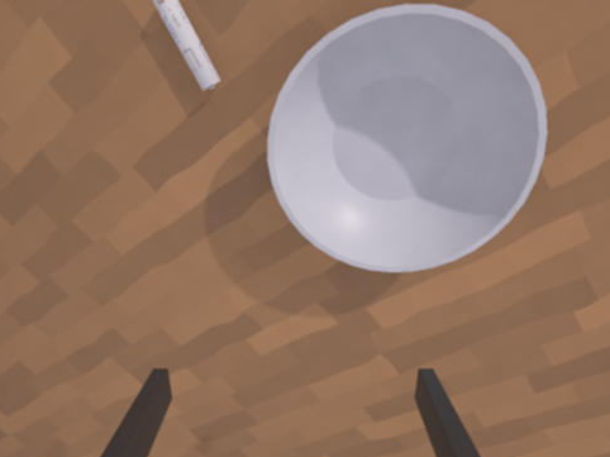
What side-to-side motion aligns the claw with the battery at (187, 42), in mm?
left: 51 mm
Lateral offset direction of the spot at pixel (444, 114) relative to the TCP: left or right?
right
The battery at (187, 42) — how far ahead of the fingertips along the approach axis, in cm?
8.4 cm
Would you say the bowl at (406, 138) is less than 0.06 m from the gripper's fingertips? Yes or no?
no
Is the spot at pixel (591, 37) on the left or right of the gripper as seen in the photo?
right
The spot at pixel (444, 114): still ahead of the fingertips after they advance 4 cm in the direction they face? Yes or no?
yes
